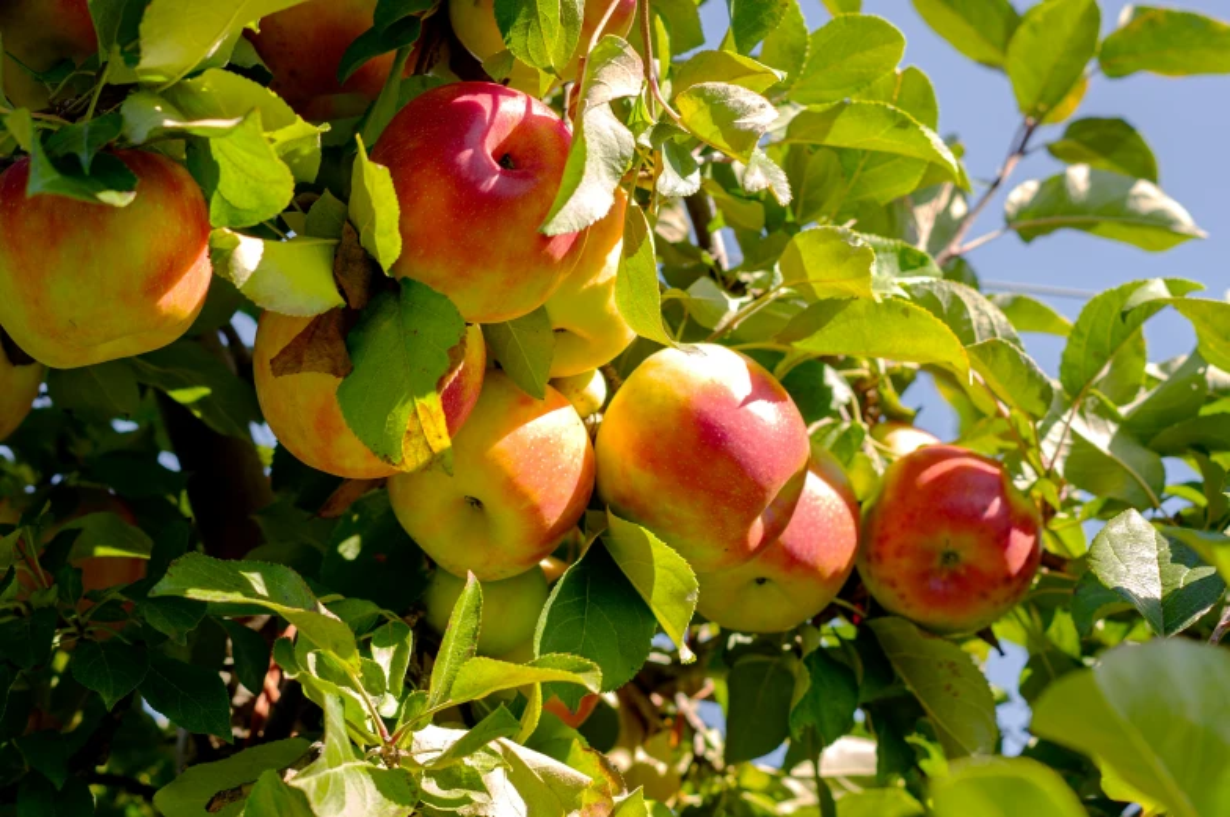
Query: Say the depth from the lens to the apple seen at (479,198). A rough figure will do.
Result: around 59 cm
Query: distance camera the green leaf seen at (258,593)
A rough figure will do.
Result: around 57 cm
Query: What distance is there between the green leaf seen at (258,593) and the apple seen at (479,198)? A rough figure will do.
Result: around 15 cm
